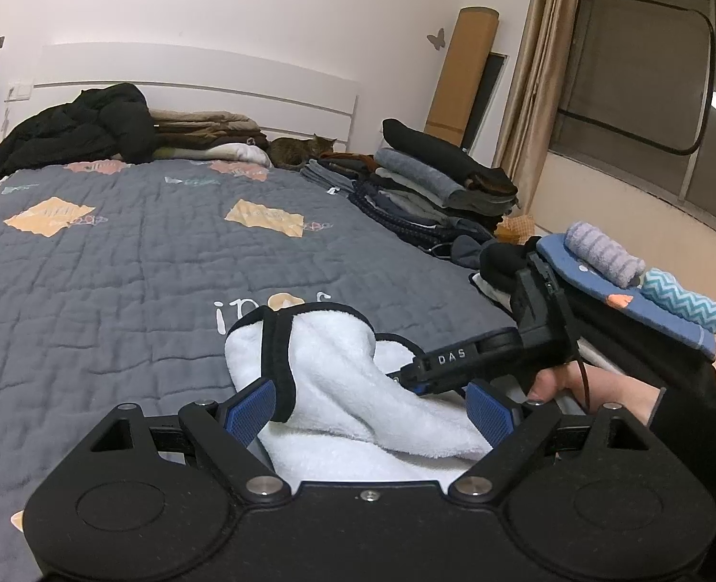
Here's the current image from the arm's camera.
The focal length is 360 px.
**Question:** Give me the range from the camera to the spot at pixel (418, 228).
**Answer:** 91.7cm

**Question:** I want to know how far the spot at pixel (472, 308) is from the spot at pixel (418, 228).
**Answer:** 34.7cm

**Question:** Estimate the camera's range to the spot at pixel (557, 244).
**Answer:** 56.9cm

